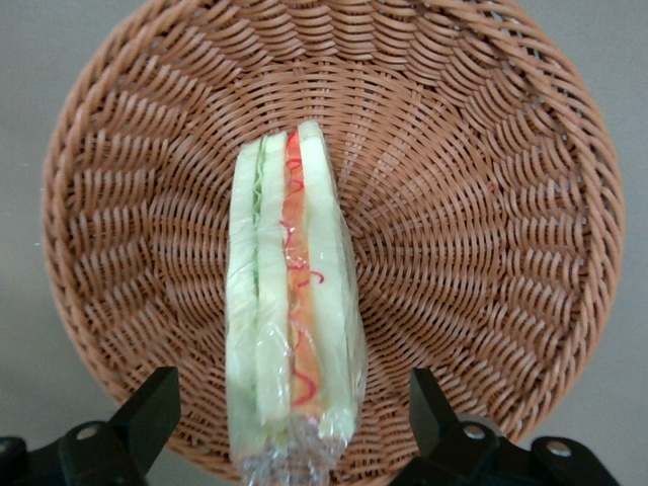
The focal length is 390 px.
**Question:** Compute the norm of the vector from the spot at (372, 423) to the basket seen at (486, 203). Measure in cm. Answer in JSON.
**Answer:** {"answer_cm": 15.8}

**Question:** Along the viewing direction, how far away is the sandwich seen at (292, 304) (cm)? Answer in JSON.
**Answer:** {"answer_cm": 15.5}

**Question:** How far apart, point to point, are the sandwich seen at (292, 304) and the spot at (323, 393) (cm)? Answer in JSON.
**Answer:** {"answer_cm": 3.5}

